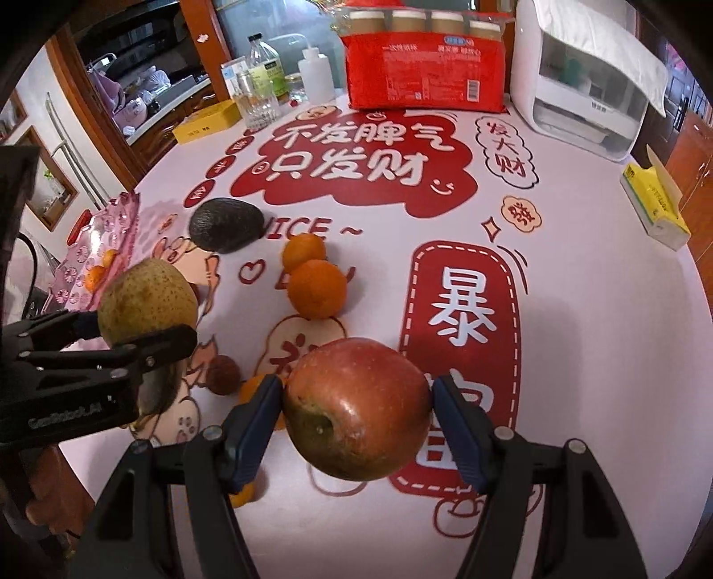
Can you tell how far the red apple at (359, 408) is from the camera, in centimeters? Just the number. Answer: 9.5
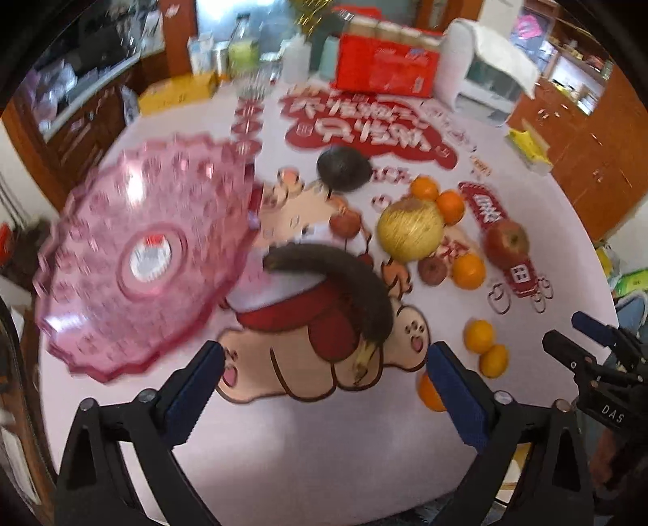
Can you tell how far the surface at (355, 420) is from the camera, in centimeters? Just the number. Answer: 18.4
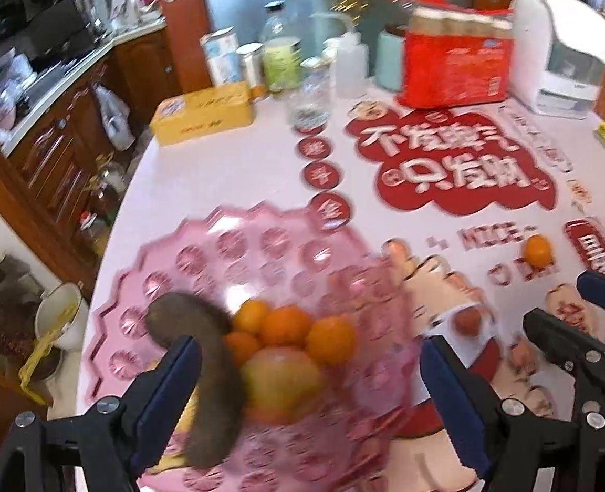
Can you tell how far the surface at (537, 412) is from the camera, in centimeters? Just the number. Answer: 21.6
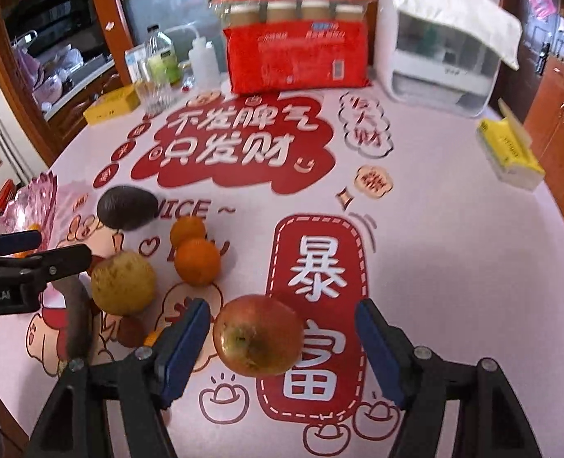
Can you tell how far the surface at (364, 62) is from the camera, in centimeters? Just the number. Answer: 40.9
